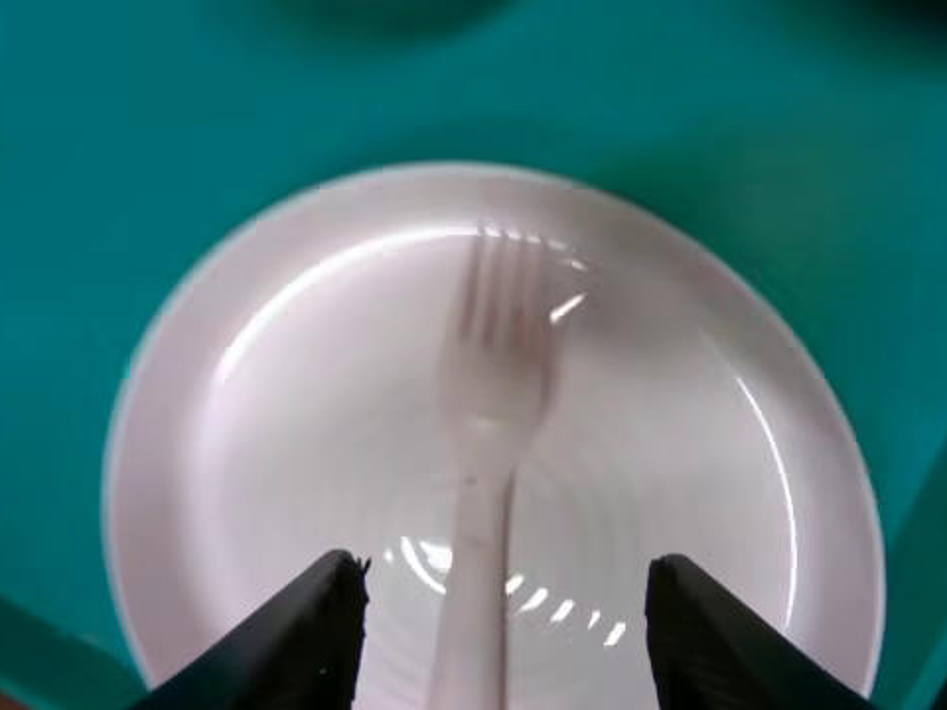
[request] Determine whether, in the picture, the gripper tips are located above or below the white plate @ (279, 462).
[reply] below
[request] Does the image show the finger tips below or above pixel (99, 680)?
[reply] above
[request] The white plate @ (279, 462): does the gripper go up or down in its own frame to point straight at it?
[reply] down
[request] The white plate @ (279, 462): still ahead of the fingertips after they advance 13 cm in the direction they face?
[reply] nope
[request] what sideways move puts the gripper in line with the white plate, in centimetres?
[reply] left 6.0
